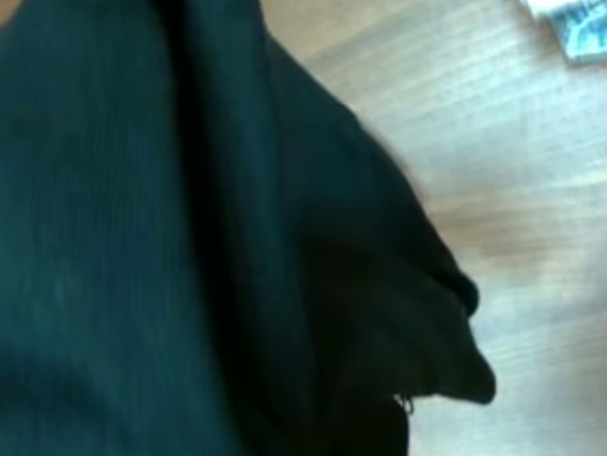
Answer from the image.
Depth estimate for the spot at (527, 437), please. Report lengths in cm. about 40.8 cm
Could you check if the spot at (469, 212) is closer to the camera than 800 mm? yes
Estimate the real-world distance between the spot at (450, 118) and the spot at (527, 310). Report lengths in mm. about 122 mm
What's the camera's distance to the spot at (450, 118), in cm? about 41.9 cm
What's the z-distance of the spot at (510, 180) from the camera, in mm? about 408 mm
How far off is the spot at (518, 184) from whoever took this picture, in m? about 0.406 m
